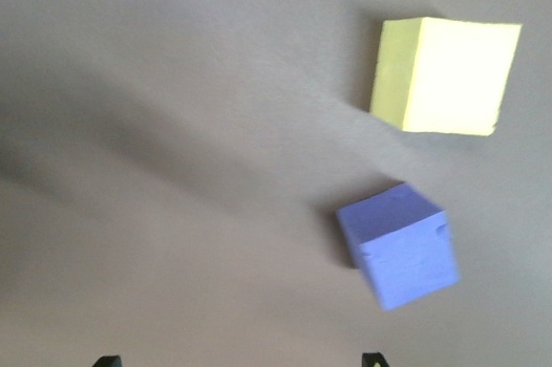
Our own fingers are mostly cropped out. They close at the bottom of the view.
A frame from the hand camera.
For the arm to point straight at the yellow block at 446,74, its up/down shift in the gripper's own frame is 13.0 cm up.
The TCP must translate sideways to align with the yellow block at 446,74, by 11.5 cm right.
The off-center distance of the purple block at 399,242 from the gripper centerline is 10.0 cm right.
